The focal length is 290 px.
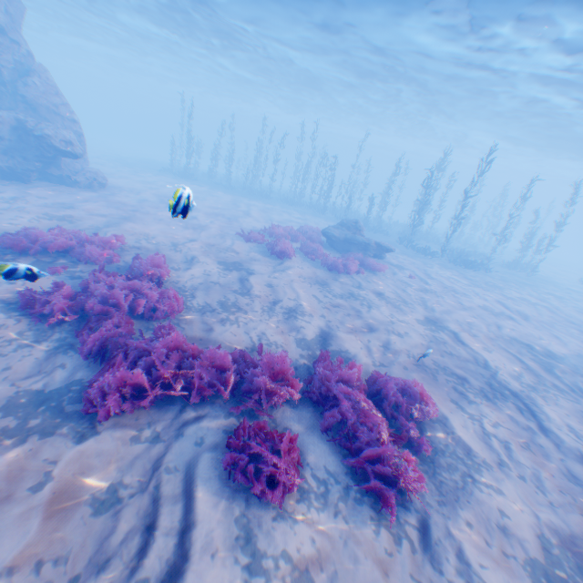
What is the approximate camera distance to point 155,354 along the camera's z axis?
5.11 meters

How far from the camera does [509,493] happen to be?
4.78 m

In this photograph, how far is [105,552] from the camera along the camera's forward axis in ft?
9.91

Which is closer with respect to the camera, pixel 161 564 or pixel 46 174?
pixel 161 564

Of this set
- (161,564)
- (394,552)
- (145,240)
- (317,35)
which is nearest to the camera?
(161,564)

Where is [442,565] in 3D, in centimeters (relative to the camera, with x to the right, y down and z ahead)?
(186, 337, 359)

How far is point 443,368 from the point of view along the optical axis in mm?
7895

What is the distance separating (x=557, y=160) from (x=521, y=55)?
1327 inches

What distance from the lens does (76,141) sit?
15.3m

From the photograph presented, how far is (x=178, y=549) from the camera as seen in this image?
317 centimetres

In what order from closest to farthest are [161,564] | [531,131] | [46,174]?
[161,564] < [46,174] < [531,131]

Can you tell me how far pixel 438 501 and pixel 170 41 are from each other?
138ft

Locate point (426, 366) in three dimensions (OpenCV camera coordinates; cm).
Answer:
(361, 201, 779)

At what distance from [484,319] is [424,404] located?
843cm

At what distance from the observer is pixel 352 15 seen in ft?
56.5

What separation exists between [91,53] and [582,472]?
69307 millimetres

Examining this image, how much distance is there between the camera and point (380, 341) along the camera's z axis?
27.8 feet

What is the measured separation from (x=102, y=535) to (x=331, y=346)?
18.2ft

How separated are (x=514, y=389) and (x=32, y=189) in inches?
851

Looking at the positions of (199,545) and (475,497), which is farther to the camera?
(475,497)

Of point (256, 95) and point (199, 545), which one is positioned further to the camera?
point (256, 95)

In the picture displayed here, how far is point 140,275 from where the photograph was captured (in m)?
8.30

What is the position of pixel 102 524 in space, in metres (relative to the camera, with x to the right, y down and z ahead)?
(-2.09, 2.57, 3.22)
